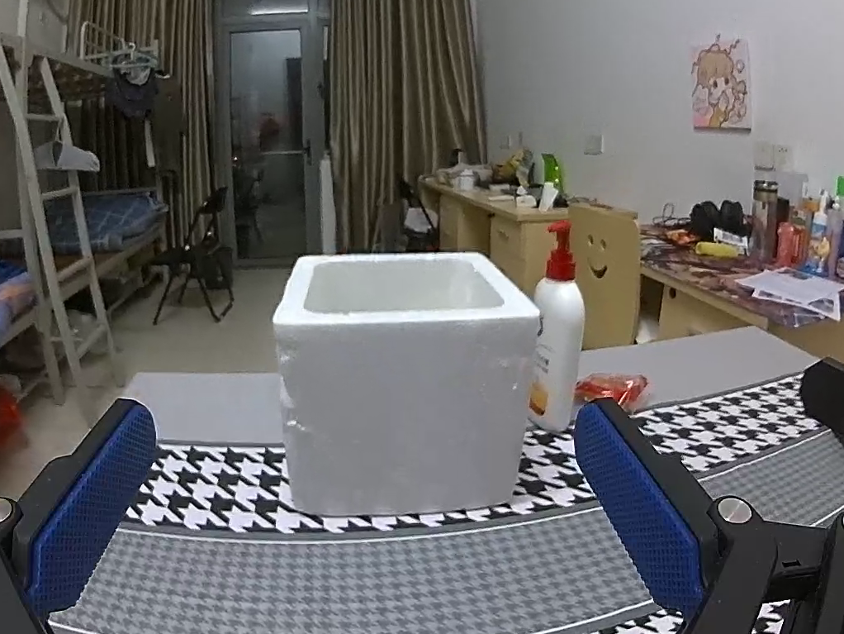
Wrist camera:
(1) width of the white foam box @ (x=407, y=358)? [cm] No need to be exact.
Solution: 16 centimetres
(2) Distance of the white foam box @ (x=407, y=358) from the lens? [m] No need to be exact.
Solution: 0.31 metres
